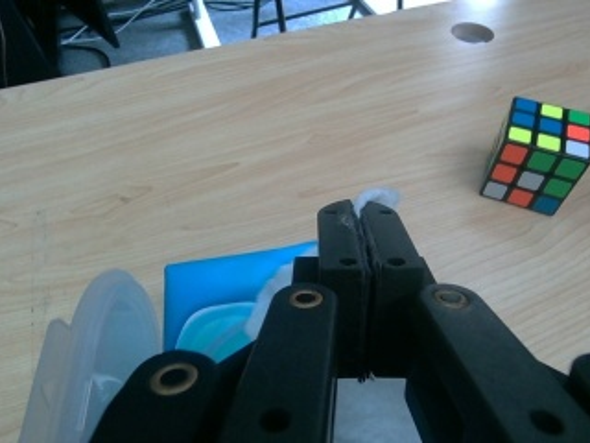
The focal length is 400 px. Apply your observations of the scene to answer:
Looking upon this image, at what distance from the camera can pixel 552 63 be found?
16.36 inches

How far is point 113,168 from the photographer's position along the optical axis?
34.5 cm

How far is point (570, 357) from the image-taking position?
22.7 centimetres

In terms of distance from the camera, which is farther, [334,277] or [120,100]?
[120,100]

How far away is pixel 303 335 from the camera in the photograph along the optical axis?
0.06m

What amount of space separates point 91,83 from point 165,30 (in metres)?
1.49

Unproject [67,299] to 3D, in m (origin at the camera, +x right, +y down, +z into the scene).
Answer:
(-0.149, 0.051, 0.270)

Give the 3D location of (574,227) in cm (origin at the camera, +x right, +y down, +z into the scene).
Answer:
(20.7, 0.5, 28.3)

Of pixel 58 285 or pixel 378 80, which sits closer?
pixel 58 285

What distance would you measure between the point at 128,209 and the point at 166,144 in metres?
0.07

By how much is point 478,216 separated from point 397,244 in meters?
0.24

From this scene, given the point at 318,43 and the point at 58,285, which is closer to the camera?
the point at 58,285

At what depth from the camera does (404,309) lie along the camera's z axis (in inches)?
3.14

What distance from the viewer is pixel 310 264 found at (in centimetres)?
9.2

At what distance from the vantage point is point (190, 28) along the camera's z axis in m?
1.72

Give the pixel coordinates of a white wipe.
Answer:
[375, 198]

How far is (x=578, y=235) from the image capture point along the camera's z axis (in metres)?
0.28

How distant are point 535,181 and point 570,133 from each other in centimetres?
3.9
